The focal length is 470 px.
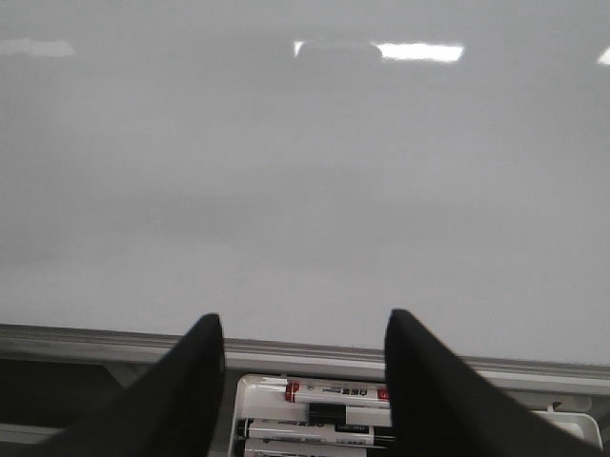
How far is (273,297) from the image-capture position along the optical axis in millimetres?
271

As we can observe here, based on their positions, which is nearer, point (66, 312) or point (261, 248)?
point (261, 248)

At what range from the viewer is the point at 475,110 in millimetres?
220

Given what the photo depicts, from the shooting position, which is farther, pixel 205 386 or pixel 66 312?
pixel 66 312

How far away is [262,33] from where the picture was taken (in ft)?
0.711

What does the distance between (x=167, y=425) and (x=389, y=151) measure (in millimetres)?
184

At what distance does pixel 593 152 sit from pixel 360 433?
0.290 m

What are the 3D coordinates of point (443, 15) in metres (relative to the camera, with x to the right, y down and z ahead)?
(0.059, -0.089, 0.205)

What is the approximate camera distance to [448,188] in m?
0.237

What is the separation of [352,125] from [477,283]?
11.1cm

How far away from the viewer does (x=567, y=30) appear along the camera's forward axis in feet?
0.669

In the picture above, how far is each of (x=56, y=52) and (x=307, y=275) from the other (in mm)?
170

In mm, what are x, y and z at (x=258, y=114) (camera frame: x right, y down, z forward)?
(-25, -52, 231)

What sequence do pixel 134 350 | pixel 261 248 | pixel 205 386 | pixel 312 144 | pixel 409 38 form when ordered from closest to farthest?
pixel 205 386
pixel 409 38
pixel 312 144
pixel 261 248
pixel 134 350

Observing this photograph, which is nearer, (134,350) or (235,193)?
(235,193)

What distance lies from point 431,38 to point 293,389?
324 mm

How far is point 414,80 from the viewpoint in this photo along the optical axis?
0.217 meters

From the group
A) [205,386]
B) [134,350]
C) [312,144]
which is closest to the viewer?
[205,386]

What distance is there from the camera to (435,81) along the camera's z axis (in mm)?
217

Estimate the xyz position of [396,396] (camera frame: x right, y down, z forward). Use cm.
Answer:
(2.0, 4.0, 10.5)

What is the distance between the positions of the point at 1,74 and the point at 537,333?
1.042 feet

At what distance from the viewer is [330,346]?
280 millimetres

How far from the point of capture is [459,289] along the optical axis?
25.9cm
